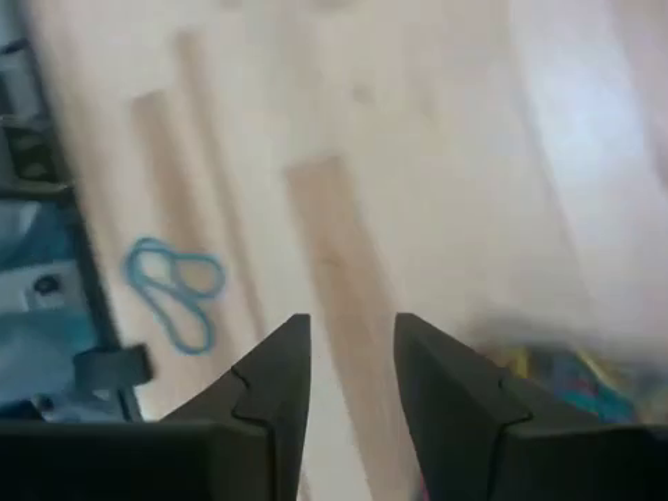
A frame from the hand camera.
i need the depth for the surface at column 543, row 228
I need it in inches.
Answer:
9.0 in
What's the spatial distance between the surface at column 409, row 329 and the surface at column 557, row 288, in inches?
Answer:
6.4 in
What distance separates the surface at column 409, row 329 from the camera, in inches?
Answer:
3.8 in
Which is nearer in depth, the surface at column 530, row 137 or the surface at column 149, row 50?
Answer:
The surface at column 530, row 137
What's the depth to the surface at column 41, row 84, in inches?
Answer:
11.6 in
Roughly how far is the surface at column 393, row 446 from the surface at column 149, row 50 in the actual scene, in inches?
Answer:
11.0 in
From this vantage point, how far off is the surface at column 393, row 446, in inches?
Answer:
10.1 in
